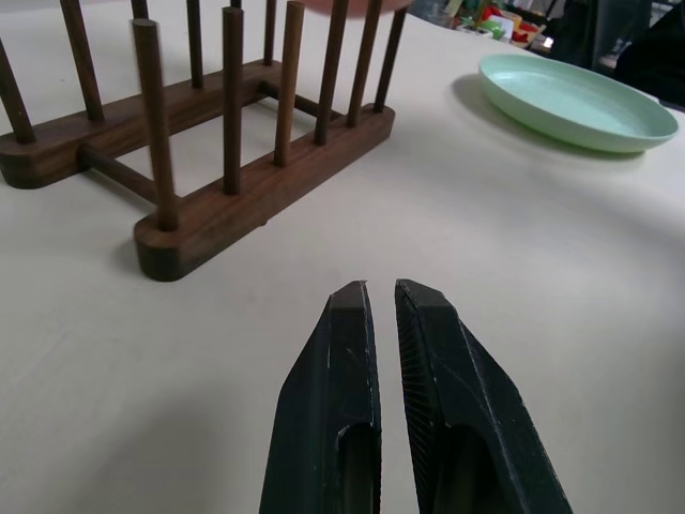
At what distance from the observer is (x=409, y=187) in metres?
0.269

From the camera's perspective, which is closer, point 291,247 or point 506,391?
point 506,391

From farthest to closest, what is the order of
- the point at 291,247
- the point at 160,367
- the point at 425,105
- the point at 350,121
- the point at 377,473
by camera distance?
1. the point at 425,105
2. the point at 350,121
3. the point at 291,247
4. the point at 160,367
5. the point at 377,473

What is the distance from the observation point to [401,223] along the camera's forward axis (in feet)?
0.785

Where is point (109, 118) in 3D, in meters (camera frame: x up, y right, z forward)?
(0.079, -0.131, 0.235)

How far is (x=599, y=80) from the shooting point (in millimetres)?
470

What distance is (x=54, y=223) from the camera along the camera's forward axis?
19.0 cm

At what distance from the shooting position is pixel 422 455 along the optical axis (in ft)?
0.227

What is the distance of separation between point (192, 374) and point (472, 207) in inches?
7.61

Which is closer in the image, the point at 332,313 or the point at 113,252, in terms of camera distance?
the point at 332,313

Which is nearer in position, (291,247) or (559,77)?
(291,247)

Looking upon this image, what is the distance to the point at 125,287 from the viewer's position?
17.0 centimetres

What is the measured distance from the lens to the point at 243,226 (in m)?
0.204

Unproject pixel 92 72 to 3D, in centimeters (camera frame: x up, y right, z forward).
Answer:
(9.7, -13.0, 21.6)

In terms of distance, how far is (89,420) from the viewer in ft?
0.423

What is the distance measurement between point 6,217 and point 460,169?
26.4 centimetres

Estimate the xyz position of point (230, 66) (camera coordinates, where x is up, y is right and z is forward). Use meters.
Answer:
(0.073, -0.043, 0.160)

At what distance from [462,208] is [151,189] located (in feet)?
0.581

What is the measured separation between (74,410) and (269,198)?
12.4 cm

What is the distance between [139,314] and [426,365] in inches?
5.14

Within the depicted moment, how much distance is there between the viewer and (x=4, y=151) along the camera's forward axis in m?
0.197

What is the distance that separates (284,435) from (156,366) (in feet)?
0.339

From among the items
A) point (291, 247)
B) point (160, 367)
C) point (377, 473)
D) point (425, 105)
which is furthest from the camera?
point (425, 105)
